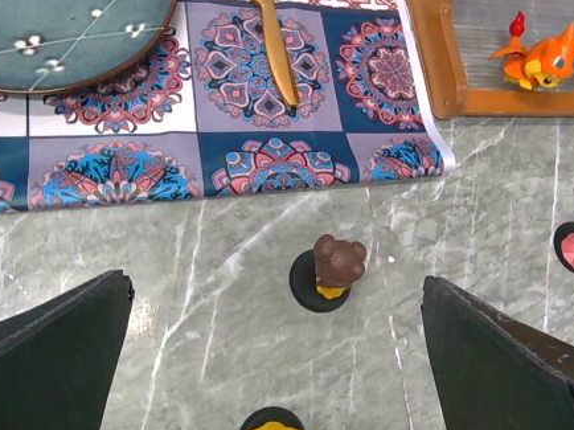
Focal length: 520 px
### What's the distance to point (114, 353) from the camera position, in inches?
Approximately 5.4 in.

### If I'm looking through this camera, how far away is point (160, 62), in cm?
Approximately 39.7 cm.

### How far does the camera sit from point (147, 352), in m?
Approximately 0.336 m.

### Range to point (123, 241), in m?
Approximately 0.353 m.

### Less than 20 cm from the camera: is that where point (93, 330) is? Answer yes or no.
Yes.

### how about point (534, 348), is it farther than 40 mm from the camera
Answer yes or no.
Yes.

